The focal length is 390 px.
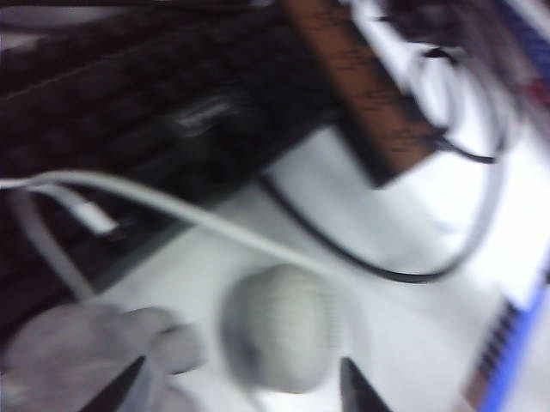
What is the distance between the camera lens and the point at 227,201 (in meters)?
0.277

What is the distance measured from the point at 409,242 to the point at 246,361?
0.178 m

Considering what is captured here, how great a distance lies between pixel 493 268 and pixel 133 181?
0.335m

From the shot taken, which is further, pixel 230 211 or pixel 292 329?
pixel 230 211

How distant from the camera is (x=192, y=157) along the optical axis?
0.785ft

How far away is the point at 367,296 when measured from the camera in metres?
0.301

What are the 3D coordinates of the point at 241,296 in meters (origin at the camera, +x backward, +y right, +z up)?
(-0.257, -0.027, -0.059)

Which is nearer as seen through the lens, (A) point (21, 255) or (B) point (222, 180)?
(A) point (21, 255)

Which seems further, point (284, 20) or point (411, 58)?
point (411, 58)

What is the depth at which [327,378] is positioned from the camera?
26.4 centimetres

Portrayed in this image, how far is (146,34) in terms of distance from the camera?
25.4 centimetres

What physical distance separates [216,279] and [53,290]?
0.312 ft

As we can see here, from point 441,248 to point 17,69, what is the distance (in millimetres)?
339

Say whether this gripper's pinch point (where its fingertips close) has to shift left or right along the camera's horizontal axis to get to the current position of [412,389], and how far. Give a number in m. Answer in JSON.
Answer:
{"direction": "right", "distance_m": 0.105}

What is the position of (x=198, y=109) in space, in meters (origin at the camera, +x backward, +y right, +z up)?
(-0.267, -0.057, 0.067)

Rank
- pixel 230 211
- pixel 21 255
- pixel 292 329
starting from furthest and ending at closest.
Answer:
1. pixel 230 211
2. pixel 292 329
3. pixel 21 255

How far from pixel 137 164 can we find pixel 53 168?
4.1cm

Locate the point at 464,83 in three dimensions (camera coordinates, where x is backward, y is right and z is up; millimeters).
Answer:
(-472, 219, 149)

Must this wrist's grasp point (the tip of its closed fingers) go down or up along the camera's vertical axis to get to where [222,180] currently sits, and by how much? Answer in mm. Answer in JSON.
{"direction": "up", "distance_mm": 55}

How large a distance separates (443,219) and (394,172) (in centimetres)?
8.4

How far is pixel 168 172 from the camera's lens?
22.8 centimetres

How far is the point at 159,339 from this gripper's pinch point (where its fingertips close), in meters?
0.095

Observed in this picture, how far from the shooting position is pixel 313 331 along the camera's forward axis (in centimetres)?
21.7

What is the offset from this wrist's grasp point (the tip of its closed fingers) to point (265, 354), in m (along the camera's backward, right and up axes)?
(-0.122, 0.000, -0.044)

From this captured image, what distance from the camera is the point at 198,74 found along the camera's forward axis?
0.856ft

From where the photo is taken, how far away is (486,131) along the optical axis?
45.7cm

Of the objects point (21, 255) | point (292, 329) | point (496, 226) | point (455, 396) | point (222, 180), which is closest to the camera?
point (21, 255)
